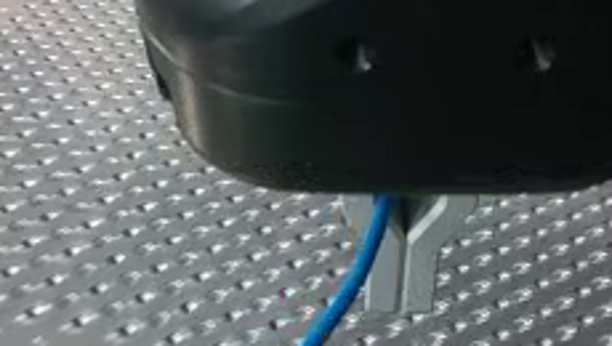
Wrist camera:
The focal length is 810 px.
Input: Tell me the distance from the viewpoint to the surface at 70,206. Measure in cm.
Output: 40.2
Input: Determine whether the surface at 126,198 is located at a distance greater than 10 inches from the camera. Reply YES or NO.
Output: YES.
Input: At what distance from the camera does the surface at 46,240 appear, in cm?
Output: 38.1
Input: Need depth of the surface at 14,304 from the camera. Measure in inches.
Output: 13.6
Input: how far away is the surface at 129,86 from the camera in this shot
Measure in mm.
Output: 497
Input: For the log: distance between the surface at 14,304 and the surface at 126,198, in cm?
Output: 8.6
